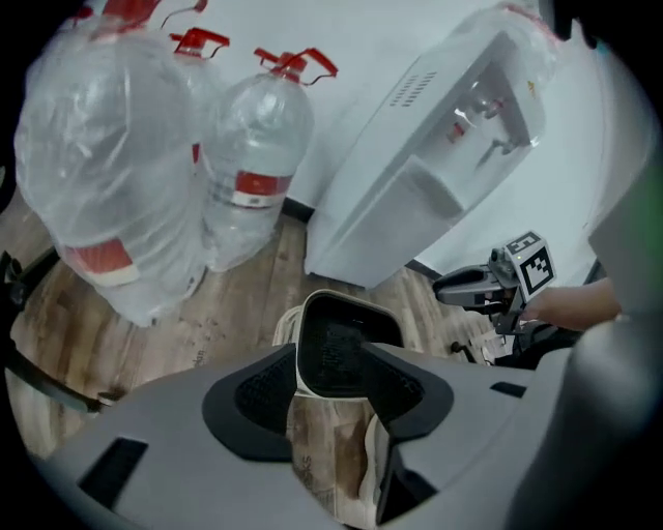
measured depth of the spot at pixel x=416, y=239:
16 inches
camera depth of the spot at pixel x=427, y=197:
12 inches
dist the spot at pixel x=448, y=328 to the spot at pixel x=260, y=277:
44 inches
